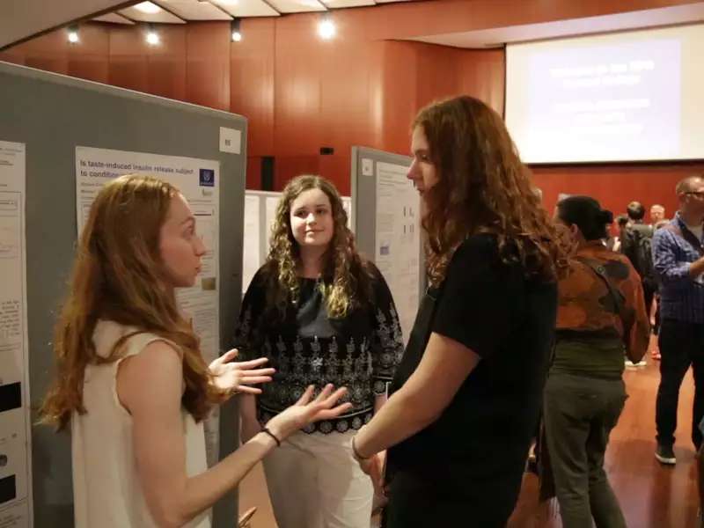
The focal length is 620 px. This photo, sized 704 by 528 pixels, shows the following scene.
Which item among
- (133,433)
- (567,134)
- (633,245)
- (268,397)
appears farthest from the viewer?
(567,134)

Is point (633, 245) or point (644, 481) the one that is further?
point (633, 245)

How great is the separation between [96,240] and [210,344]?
79cm

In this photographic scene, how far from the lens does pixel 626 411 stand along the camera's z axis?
4.31m

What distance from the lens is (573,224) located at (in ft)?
7.47

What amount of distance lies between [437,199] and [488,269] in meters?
0.19

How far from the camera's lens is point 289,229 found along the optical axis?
1.95m

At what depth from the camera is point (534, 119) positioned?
7695 millimetres

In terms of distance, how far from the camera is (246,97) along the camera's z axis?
816 cm

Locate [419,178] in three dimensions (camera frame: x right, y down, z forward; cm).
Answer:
(13, -16, 118)

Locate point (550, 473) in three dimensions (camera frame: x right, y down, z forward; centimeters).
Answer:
(81, 85, 252)

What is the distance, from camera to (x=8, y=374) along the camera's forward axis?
119 centimetres

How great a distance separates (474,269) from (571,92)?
7.15m

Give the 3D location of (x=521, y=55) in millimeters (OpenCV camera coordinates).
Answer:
(2096, -2576, 7633)

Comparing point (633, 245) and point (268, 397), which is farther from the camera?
point (633, 245)

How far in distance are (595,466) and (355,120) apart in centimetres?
605

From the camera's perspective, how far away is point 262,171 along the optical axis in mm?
8172

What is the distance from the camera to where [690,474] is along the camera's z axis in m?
3.29

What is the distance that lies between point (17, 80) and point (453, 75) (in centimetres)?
756

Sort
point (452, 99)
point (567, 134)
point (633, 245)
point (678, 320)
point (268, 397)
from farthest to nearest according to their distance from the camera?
1. point (567, 134)
2. point (633, 245)
3. point (678, 320)
4. point (268, 397)
5. point (452, 99)

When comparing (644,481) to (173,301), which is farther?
(644,481)

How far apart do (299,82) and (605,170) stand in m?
3.97

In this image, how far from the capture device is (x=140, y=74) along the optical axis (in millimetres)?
8344
